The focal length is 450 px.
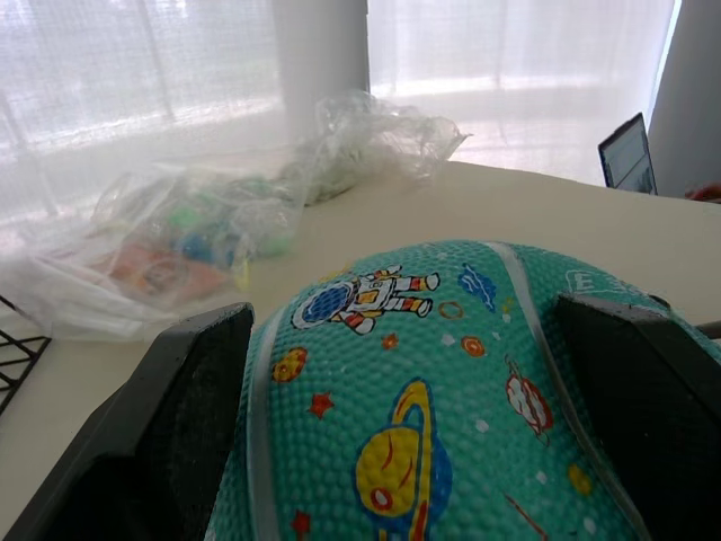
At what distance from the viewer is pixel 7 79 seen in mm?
511

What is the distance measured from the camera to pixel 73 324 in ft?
1.215

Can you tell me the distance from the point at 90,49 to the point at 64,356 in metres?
0.424

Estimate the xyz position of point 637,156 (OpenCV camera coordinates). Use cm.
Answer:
(55.5, -23.4, 88.8)

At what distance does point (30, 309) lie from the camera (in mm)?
400

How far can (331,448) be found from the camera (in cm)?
7.3

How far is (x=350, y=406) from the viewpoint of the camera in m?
0.076

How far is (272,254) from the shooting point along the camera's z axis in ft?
1.574

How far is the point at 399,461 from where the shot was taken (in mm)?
68

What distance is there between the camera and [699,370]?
6.2cm

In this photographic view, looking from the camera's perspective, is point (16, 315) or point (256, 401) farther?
point (16, 315)

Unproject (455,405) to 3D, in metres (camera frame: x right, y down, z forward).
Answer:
(0.015, 0.022, 0.073)

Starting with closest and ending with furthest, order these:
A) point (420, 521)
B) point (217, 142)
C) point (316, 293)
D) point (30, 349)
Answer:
point (420, 521), point (316, 293), point (30, 349), point (217, 142)

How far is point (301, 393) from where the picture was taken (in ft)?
0.270

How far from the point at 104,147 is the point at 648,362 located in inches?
27.47

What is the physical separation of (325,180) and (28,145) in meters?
0.371

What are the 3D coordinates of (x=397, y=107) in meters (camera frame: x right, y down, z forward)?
(0.054, -0.260, 0.700)

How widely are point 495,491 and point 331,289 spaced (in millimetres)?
60

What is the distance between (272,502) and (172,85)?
2.358 feet

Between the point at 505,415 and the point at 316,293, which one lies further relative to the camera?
the point at 316,293

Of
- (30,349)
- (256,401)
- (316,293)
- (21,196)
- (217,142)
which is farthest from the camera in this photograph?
(217,142)

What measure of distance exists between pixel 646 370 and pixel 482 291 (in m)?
0.036
